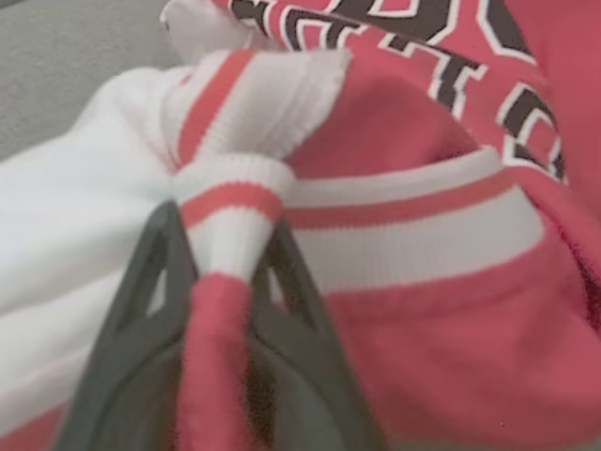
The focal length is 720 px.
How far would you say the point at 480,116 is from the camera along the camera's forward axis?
17.3 cm

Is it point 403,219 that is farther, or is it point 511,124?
point 511,124

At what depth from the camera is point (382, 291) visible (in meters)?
0.109

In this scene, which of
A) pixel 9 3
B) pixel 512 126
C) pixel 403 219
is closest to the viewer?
pixel 403 219

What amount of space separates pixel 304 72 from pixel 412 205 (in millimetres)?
26

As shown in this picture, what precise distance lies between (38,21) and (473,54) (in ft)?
0.664

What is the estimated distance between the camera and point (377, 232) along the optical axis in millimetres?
109

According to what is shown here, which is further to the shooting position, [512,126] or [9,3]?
[9,3]

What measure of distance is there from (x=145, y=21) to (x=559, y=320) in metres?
0.232

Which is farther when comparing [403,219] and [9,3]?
[9,3]

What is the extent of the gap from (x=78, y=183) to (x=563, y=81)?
20.6 centimetres

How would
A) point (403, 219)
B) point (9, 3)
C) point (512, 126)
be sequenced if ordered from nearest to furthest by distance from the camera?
point (403, 219) < point (512, 126) < point (9, 3)

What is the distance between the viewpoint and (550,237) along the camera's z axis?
12.2cm

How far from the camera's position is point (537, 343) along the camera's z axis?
0.116 m

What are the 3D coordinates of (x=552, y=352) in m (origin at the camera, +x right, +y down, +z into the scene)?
(0.039, 0.019, 0.117)

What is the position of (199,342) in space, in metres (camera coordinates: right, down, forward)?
(-0.011, 0.012, 0.076)

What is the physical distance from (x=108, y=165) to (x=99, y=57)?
190 mm

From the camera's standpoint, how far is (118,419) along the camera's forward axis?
6.7 centimetres

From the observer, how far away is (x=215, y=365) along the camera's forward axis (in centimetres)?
7.5

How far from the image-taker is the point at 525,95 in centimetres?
18.3

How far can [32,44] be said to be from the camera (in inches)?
11.30

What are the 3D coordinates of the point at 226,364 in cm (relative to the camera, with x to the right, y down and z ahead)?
(-0.8, 1.4, 7.6)

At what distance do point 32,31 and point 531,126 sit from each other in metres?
0.218
